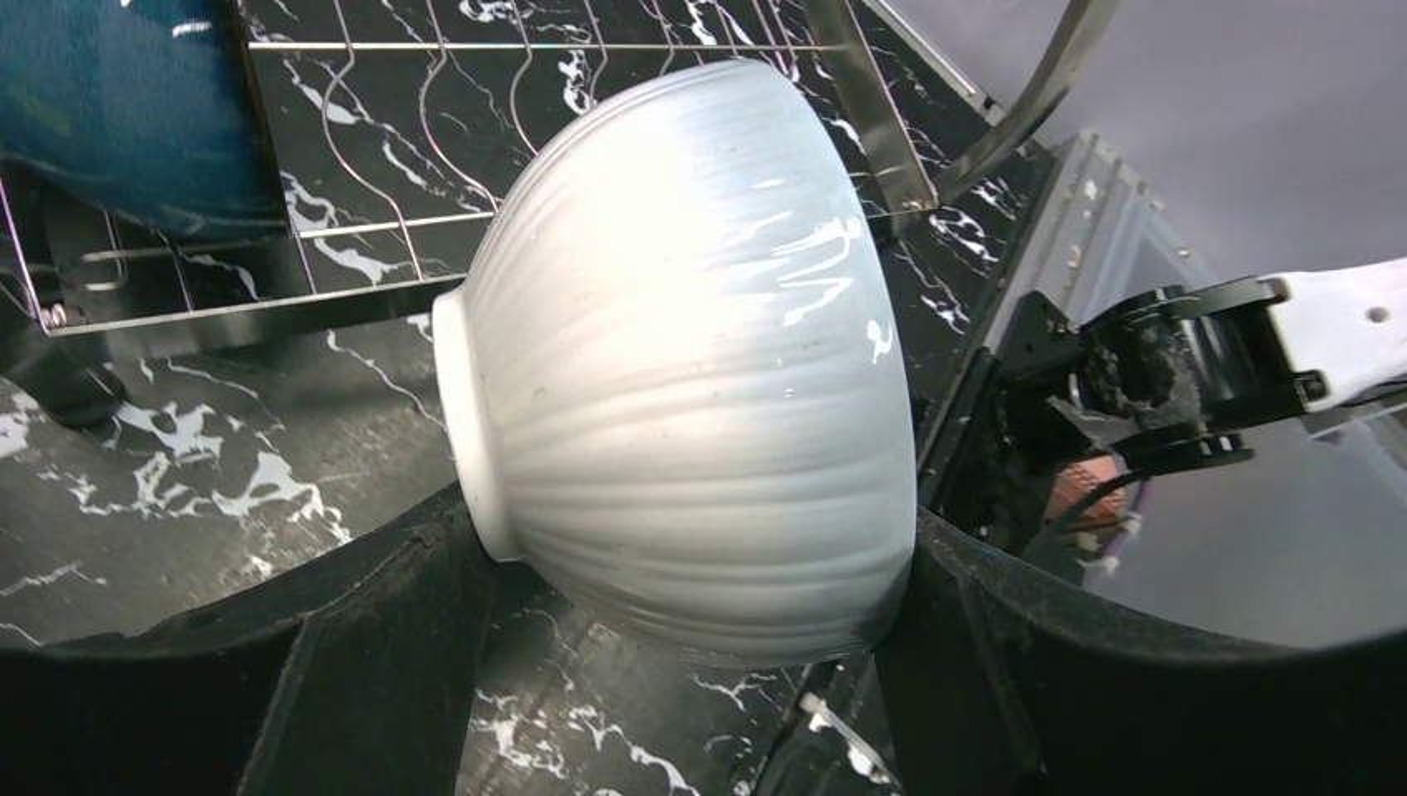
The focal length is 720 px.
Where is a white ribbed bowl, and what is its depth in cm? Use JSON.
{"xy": [671, 360], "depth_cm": 9.5}
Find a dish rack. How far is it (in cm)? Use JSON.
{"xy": [130, 297], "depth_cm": 27.1}
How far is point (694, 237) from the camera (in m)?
0.097
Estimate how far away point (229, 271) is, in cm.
28.9
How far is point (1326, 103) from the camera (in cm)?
48.9
